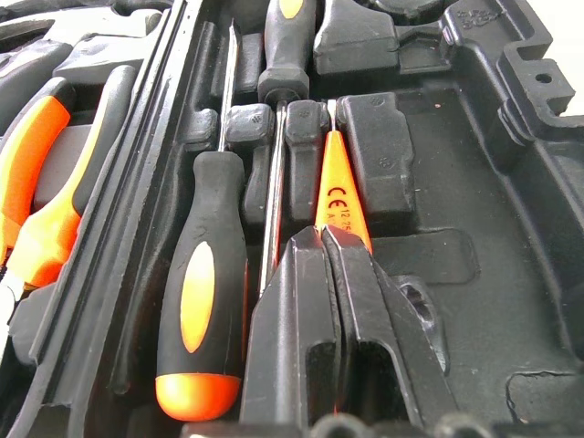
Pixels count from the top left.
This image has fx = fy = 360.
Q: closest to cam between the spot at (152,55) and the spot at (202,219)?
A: The spot at (202,219) is closer.
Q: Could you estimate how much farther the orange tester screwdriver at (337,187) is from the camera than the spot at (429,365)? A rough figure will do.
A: Approximately 40 mm.
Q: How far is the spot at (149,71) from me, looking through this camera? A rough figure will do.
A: Estimated at 142 mm.
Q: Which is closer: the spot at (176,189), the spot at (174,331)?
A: The spot at (174,331) is nearer.
